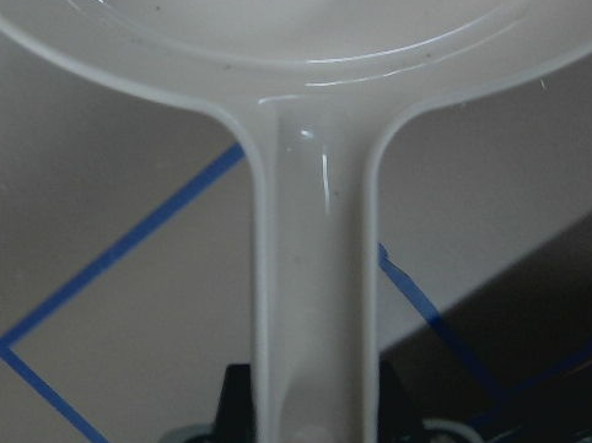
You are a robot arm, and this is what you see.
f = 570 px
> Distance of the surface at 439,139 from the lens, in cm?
approximately 32.6 centimeters
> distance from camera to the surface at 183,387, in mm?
approximately 385 millimeters
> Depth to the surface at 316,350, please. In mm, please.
approximately 139 millimeters
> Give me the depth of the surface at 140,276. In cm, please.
approximately 35.7 centimeters
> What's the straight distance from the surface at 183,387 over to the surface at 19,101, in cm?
approximately 21.0 centimeters
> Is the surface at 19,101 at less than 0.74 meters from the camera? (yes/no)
yes
